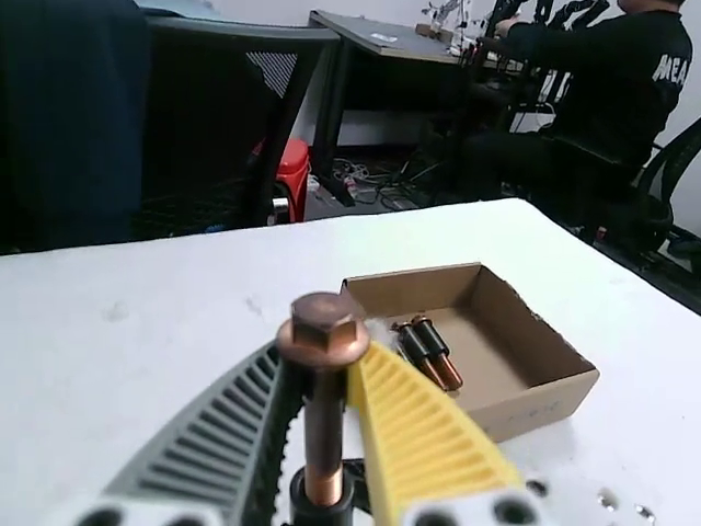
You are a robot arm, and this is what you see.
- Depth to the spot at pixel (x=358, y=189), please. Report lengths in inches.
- Approx. 85.0 in.
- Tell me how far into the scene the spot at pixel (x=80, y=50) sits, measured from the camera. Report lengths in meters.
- Approx. 0.422 m.
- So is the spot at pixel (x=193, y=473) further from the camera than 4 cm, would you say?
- Yes.
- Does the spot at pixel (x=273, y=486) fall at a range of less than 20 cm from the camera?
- Yes.
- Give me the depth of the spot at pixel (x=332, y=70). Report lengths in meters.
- Approx. 1.968 m.
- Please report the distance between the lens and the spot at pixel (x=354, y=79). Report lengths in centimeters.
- Approx. 216.5 cm.
